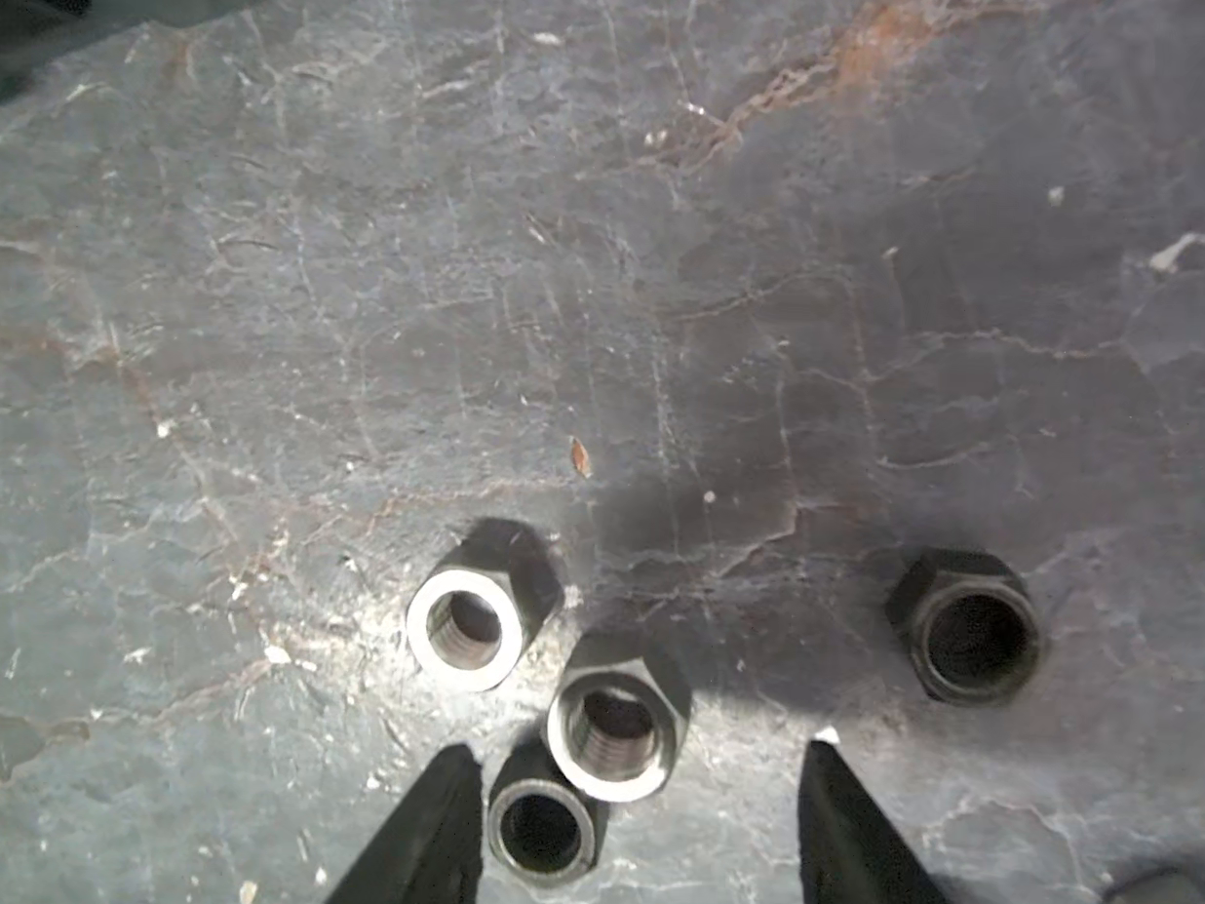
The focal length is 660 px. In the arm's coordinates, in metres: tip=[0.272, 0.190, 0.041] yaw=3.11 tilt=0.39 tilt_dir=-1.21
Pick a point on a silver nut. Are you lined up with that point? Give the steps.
Silver nut: pixel (617, 733)
Where the gripper would land: (648, 720)
Gap right in the picture ≈ -0.008 m
Gap up in the picture ≈ -0.009 m
Picture right, in the arm's axes = (cos(yaw), sin(yaw)) = (cos(3.11), sin(3.11)) = (-1.000, 0.032)
Picture up, in the arm's axes = (-sin(yaw), cos(yaw)) = (-0.032, -1.000)
Move = gap right × picture right + gap up × picture up = -0.008 × (-1.000, 0.032) + (-0.009) × (-0.032, -1.000) = (0.008, 0.009) m
Goal = tip + move = (0.272, 0.190) + (0.008, 0.009) = (0.280, 0.199) m
Length of the move = √(0.008² + 0.009²) = 0.012 m
Lined up (within 0.02 m)? 0.012 < 0.02, so yes
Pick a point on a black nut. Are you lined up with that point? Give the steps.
Black nut: pixel (541, 831)
Where the gripper would land: (648, 720)
Gap right in the picture ≈ -0.021 m
Gap up in the picture ≈ -0.026 m
Picture right, in the arm's axes = (cos(yaw), sin(yaw)) = (cos(3.11), sin(3.11)) = (-1.000, 0.032)
Picture up, in the arm's axes = (-sin(yaw), cos(yaw)) = (-0.032, -1.000)
Move = gap right × picture right + gap up × picture up = -0.021 × (-1.000, 0.032) + (-0.026) × (-0.032, -1.000) = (0.022, 0.025) m
Goal = tip + move = (0.272, 0.190) + (0.022, 0.025) = (0.294, 0.215) m
Length of the move = √(0.022² + 0.025²) = 0.033 m
Lined up (within 0.02 m)? 0.033 ≥ 0.02, so no
